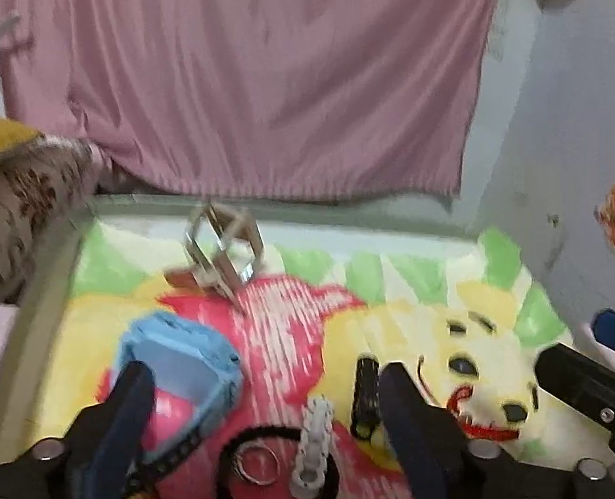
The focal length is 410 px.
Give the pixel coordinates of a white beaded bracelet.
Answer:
(314, 447)

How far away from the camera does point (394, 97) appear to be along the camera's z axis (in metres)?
1.202

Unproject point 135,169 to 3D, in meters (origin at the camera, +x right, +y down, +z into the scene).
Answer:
(-0.520, -0.249, 1.143)

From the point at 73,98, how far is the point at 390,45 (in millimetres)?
977

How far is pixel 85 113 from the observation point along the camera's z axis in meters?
1.054

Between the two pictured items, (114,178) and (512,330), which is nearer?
(512,330)

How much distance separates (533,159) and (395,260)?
121.1 centimetres

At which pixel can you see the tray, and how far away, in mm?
[43, 308], 178 mm

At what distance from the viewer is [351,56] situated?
1.110 metres

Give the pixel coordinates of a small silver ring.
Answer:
(257, 465)

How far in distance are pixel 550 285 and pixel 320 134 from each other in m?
0.897

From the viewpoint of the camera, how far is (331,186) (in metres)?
1.324

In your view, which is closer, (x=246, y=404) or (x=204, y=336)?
(x=204, y=336)

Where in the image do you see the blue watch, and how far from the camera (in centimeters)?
(184, 387), 16.5 centimeters

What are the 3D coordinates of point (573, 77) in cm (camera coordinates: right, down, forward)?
(88.8, -56.5, 102.9)

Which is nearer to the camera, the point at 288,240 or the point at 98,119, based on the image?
the point at 288,240

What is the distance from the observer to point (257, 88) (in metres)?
1.129

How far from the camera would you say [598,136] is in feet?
3.149

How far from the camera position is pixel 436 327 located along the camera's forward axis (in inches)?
10.51

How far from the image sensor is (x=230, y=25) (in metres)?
1.013

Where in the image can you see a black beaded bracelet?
(365, 400)

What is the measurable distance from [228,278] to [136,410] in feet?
0.466
